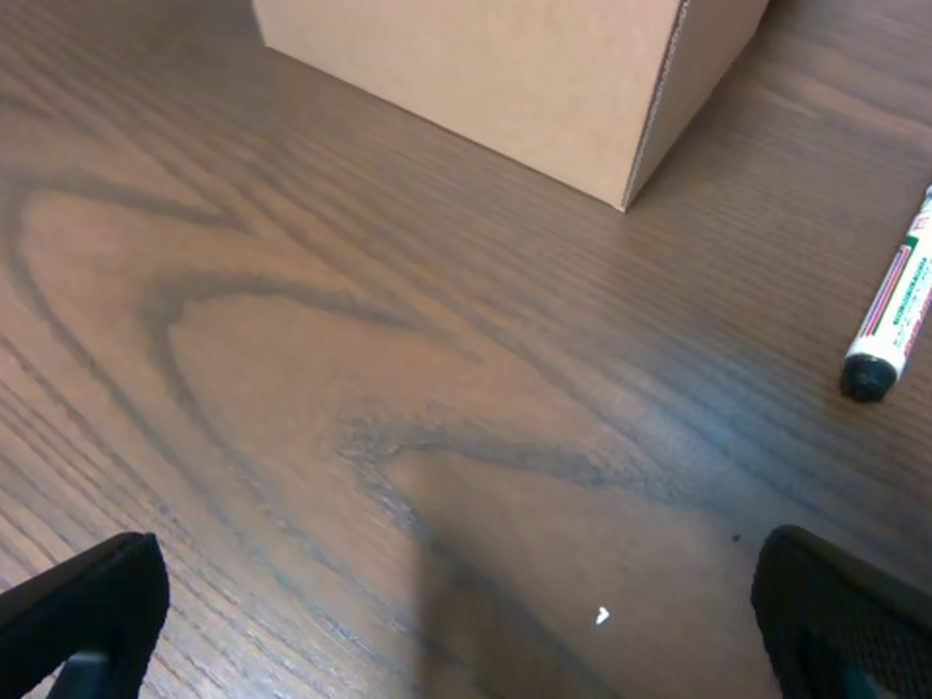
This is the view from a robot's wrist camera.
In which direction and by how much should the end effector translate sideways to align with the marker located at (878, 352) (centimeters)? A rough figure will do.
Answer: right 13
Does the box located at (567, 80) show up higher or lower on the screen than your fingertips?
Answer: higher
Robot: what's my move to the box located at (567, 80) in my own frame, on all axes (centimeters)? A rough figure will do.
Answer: right 4; up 6; forward 16
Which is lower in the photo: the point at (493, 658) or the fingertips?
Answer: the point at (493, 658)
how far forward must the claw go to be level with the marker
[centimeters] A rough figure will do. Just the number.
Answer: 10
